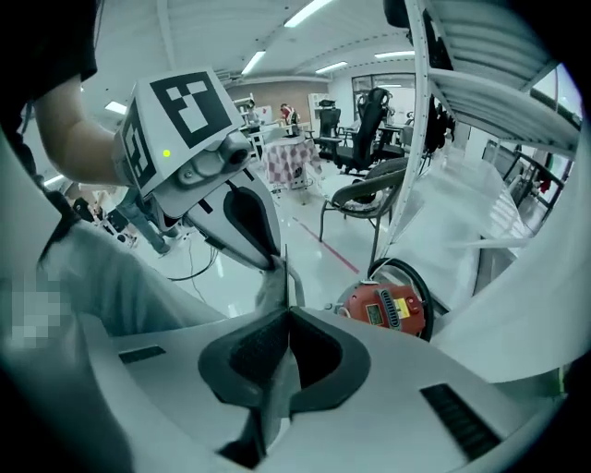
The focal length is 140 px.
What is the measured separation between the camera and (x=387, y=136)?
3.767 ft

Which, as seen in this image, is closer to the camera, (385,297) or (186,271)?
(385,297)

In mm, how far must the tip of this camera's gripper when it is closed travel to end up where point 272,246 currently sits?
67

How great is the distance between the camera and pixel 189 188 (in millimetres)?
94

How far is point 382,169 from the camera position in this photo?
2.636 feet

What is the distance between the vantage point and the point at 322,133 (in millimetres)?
2017

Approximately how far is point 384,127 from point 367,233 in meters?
1.19

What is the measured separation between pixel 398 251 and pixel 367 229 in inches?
17.20

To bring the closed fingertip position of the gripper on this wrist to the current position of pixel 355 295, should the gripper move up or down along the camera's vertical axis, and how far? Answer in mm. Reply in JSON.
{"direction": "down", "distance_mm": 134}

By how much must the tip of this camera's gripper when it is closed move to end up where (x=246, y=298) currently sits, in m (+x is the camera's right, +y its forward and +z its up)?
(-0.345, 0.800, -0.403)

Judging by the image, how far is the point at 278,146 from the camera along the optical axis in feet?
3.55

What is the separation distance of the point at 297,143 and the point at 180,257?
1.63m

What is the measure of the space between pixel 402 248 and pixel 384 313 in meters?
0.56

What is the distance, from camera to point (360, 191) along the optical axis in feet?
1.84

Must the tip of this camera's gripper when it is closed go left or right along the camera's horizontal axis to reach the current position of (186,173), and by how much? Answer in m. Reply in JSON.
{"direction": "left", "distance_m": 0.079}

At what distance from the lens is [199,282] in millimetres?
1024

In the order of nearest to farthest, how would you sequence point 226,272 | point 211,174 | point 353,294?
point 211,174
point 353,294
point 226,272

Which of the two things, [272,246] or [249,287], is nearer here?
[272,246]

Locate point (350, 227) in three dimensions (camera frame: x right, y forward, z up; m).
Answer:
(0.471, 1.157, 0.059)

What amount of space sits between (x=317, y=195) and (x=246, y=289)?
1.23 metres

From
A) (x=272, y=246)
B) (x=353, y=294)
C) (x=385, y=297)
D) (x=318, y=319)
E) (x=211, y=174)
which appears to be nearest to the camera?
(x=318, y=319)

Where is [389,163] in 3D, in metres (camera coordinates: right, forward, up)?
(0.614, 0.759, 0.470)

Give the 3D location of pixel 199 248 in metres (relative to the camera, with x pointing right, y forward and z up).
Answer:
(-1.020, 1.294, -0.153)

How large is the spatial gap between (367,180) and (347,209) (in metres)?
0.24

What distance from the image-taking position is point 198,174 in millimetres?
95

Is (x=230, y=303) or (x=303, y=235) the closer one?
(x=230, y=303)

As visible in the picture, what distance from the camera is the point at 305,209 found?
143.7 centimetres
